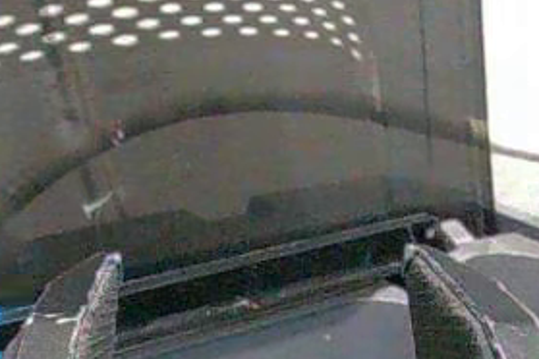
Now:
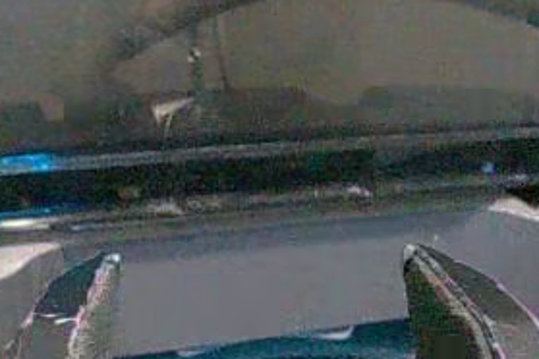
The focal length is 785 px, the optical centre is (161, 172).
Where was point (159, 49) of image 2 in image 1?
[43, 199]
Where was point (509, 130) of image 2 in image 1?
[377, 223]
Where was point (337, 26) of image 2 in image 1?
[200, 158]
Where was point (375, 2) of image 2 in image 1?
[231, 132]
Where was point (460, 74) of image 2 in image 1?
[322, 181]
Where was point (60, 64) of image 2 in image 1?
out of view
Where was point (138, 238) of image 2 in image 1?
out of view
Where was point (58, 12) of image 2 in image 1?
out of view
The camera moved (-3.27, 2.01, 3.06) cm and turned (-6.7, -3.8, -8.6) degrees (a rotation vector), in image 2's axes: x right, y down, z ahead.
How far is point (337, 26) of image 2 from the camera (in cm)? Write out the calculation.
In image 1: (200, 158)
Lens distortion: small
Without the rotation = (200, 158) rotated by (6.7, 3.8, 8.6) degrees = (261, 76)
Parallax in x = 261 - 337 = -76 px
Pixels from centre = 261 - 161 = 100 px
Depth = (focal length × move right - pixels from centre × move ahead) / parallax = (785 × (-3.27) - 100 × 3.06) / (-76) = (-2566.95 - 306) / (-76) = -2872.95 / (-76) = 37.8 cm
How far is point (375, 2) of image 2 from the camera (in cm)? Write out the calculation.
In image 1: (231, 132)
Lens distortion: small
Without the rotation = (231, 132) rotated by (6.7, 3.8, 8.6) degrees = (297, 54)
Parallax in x = 297 - 375 = -78 px
Pixels from centre = 297 - 161 = 136 px
Depth = (focal length × move right - pixels from centre × move ahead) / parallax = (785 × (-3.27) - 136 × 3.06) / (-78) = (-2566.95 - 416.16) / (-78) = -2983.11 / (-78) = 38.2 cm
